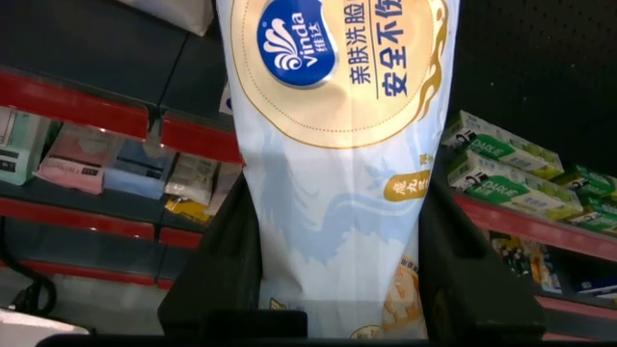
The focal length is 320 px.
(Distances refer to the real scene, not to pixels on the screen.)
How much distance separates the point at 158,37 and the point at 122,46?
4.5 centimetres

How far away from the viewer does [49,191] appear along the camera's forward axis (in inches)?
25.25

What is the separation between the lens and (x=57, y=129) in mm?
659

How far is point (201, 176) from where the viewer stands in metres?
0.732

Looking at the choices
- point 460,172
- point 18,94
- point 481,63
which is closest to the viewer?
point 18,94

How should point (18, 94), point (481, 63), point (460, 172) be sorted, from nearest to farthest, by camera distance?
point (18, 94) < point (460, 172) < point (481, 63)

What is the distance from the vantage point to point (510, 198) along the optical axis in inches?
18.24

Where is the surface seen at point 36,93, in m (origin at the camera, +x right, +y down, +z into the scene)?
(-0.265, -0.078, 0.311)

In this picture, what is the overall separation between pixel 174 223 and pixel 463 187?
0.584 metres

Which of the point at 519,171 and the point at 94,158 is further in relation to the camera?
the point at 94,158

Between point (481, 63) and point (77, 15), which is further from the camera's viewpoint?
point (481, 63)

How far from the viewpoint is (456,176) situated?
1.494 ft

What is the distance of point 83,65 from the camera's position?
333mm

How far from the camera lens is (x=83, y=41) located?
347mm

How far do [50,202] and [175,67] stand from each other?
1.581 ft

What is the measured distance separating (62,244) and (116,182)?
47.2 centimetres

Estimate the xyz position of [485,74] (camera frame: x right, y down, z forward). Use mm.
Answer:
(350, -193, 615)

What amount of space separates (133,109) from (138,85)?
3.2 centimetres

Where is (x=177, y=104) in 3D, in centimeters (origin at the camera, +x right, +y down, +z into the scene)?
(-14.3, -7.7, 35.3)

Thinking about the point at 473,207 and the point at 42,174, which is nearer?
the point at 473,207

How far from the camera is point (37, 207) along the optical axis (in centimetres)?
63.4

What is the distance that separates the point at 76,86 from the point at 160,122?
0.085 m

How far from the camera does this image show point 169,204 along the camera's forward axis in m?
0.714
